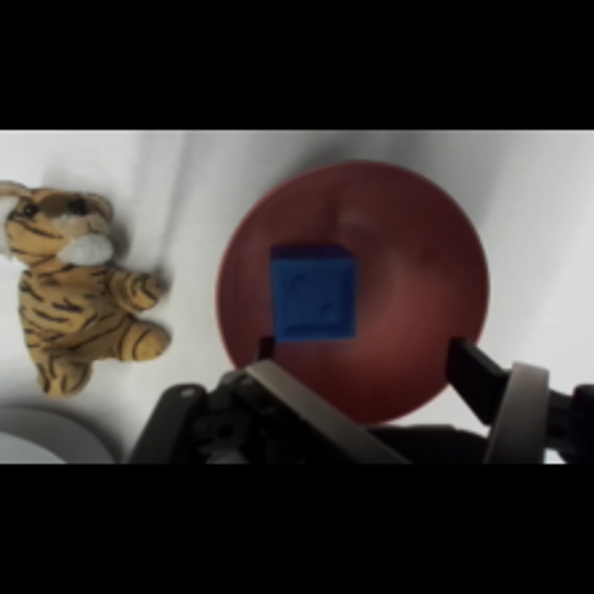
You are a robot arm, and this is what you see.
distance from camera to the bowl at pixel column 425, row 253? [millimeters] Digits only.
238

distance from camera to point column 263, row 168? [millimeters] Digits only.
243

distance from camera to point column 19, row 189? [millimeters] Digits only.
199

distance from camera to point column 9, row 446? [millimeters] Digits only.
273

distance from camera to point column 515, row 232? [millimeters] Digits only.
264

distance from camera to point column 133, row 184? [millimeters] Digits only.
241

